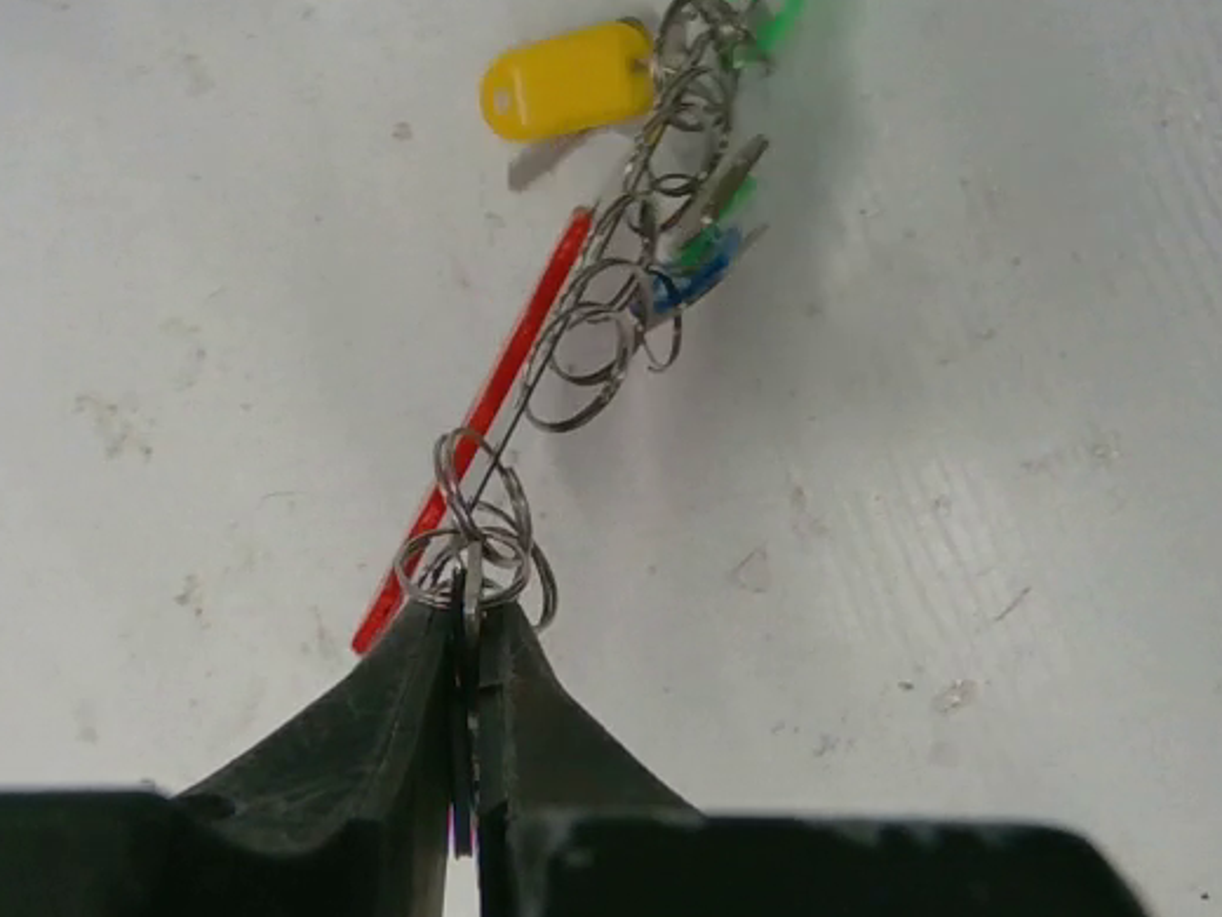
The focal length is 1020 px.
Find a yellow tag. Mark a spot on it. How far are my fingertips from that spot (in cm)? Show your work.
Where the fingertips would meet: pixel (471, 620), depth ~ 14.9 cm
Yellow tag: pixel (565, 85), depth ~ 24.2 cm
Ahead = object depth - fingertip depth = 24.2 - 14.9 = 9.3 cm
Right of the fingertips ~ 1.9 cm
Down from the fingertips ~ -11.7 cm
Total distance = sqrt(ahead**2 + right**2 + down**2) = sqrt(9.3**2 + 1.9**2 + (-11.7)**2) = 15.1 cm
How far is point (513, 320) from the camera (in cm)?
28.4
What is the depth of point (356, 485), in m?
0.324
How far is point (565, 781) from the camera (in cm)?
8.2
